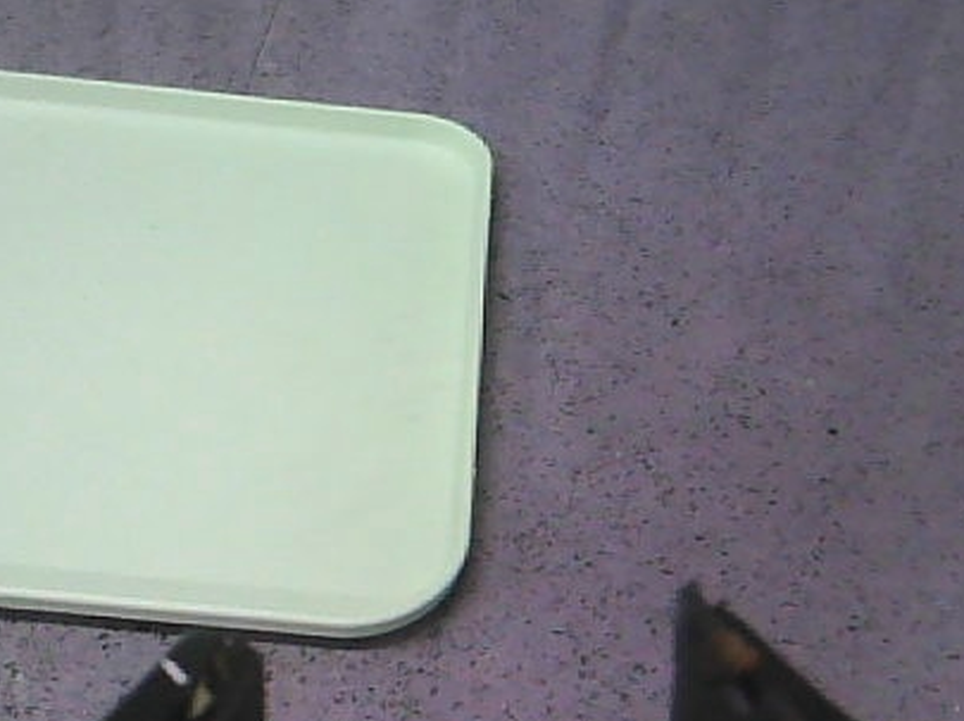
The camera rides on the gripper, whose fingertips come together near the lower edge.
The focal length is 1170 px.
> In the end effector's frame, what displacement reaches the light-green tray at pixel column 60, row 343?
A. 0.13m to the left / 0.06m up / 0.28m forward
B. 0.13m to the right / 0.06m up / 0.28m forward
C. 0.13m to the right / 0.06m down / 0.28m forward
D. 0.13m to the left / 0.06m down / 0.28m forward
D.
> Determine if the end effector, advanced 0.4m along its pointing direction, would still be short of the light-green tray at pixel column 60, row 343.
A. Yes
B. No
B.
